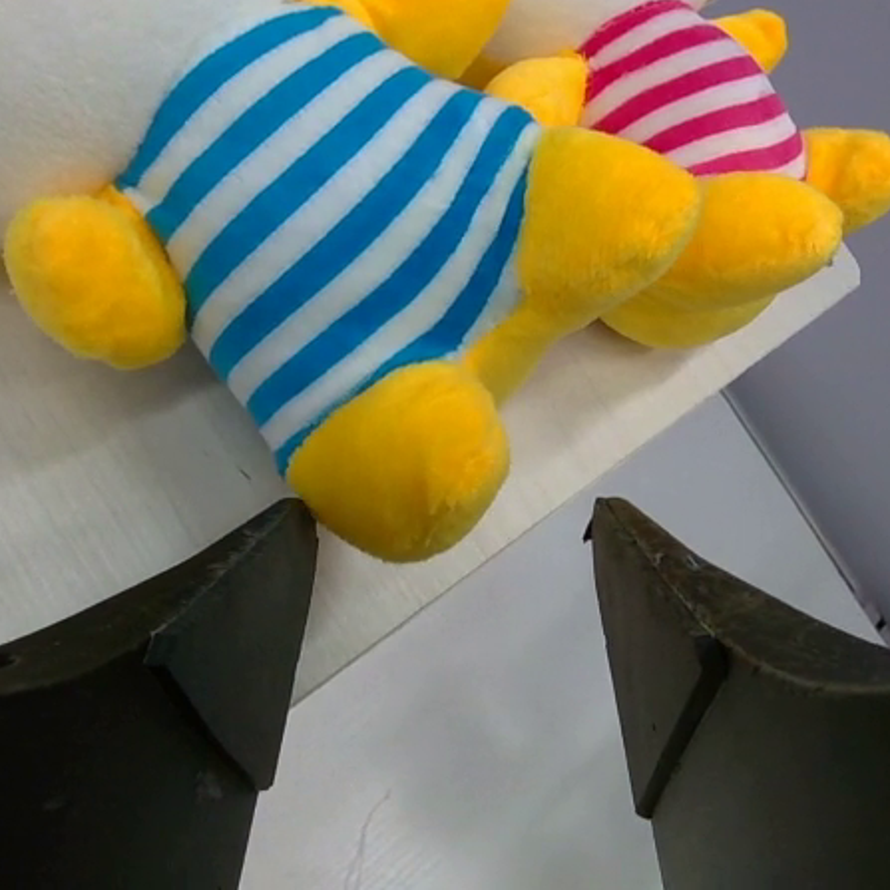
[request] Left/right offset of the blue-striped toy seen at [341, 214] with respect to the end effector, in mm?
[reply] 18 mm left
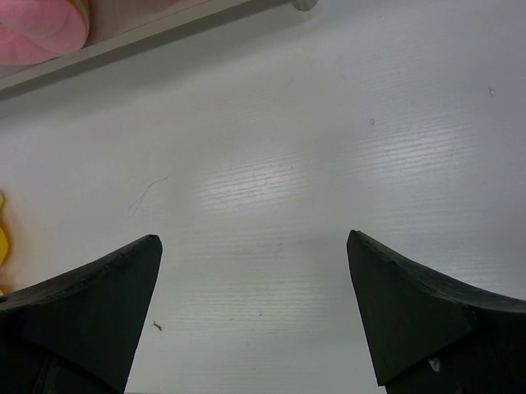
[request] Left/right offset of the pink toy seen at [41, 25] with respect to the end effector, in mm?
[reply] 149 mm left
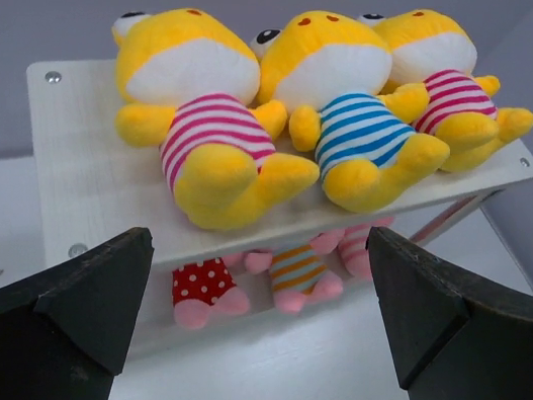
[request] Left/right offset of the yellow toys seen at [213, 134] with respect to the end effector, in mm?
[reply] 33 mm left
